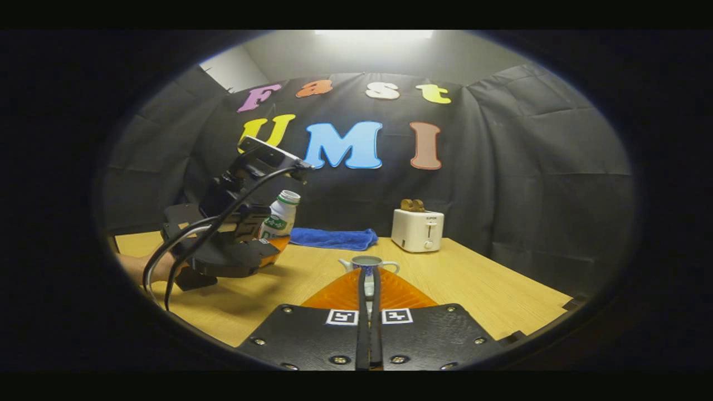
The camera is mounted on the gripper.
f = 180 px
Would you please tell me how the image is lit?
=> A bright light overhead illuminates the scene, while the edges outside the round fisheye view are dark.
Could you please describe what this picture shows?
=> A fisheye view shows a gripper with orange fingers facing a light wooden table that holds a teapot, a white toaster and a blue cloth, while a second gripper on the left holds a bottle in front of a black backdrop with colourful letters reading "Fast UMI".
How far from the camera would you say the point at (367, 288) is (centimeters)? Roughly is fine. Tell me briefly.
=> About 11 centimetres.
